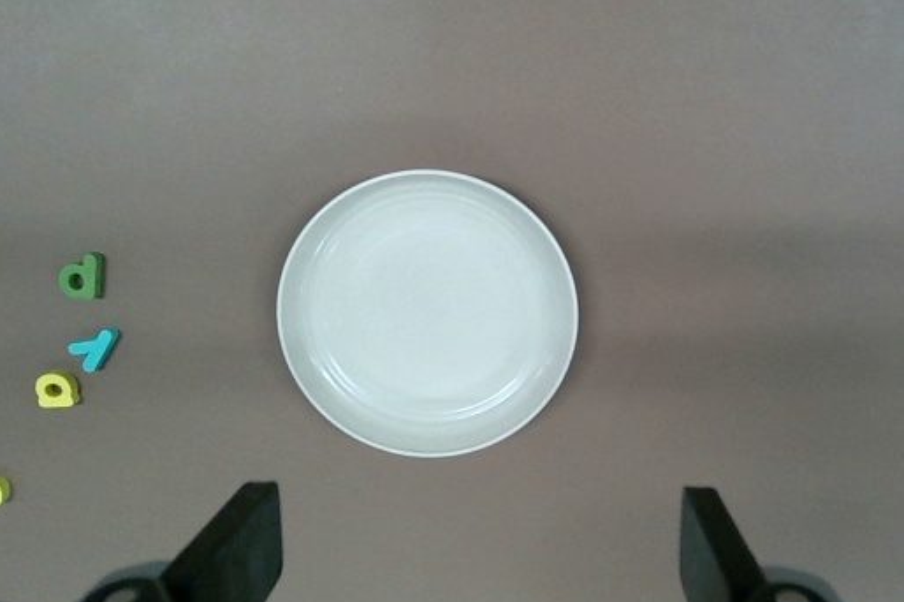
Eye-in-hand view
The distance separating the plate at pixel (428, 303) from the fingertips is 311 mm.
